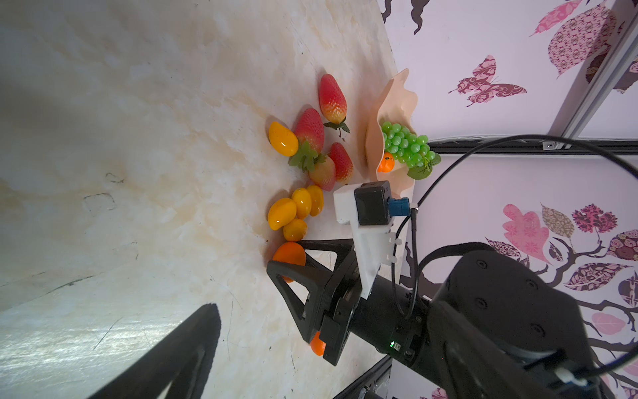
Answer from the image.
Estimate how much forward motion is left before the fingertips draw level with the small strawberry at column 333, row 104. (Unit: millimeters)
244

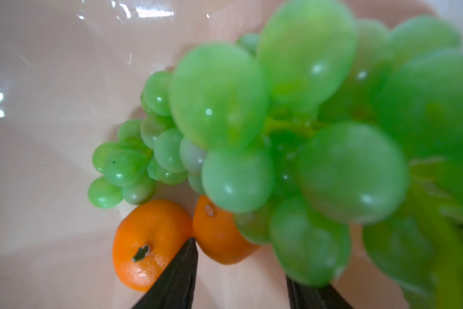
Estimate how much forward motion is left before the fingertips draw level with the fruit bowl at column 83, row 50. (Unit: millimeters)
51

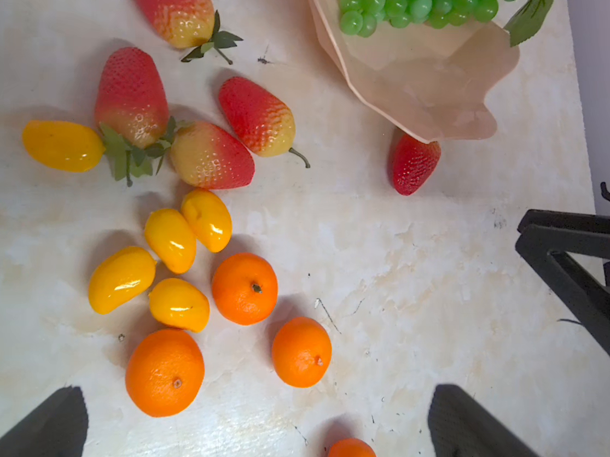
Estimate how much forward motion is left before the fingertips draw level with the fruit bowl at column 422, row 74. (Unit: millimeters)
302

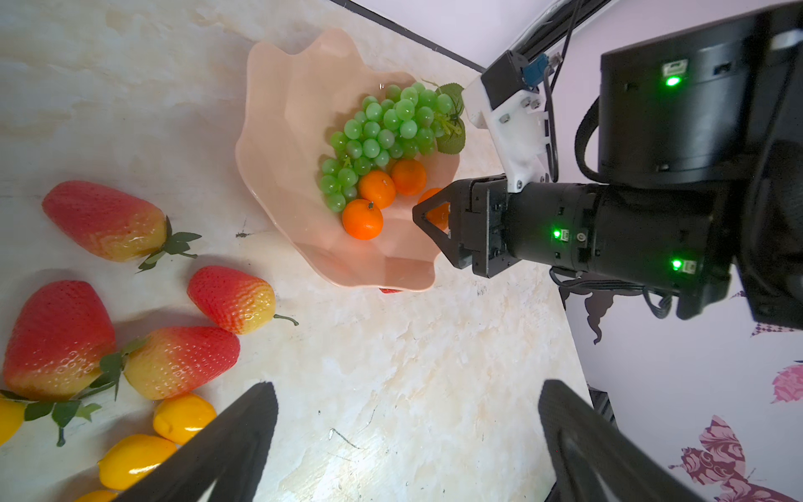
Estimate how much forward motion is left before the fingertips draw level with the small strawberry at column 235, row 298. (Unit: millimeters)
98

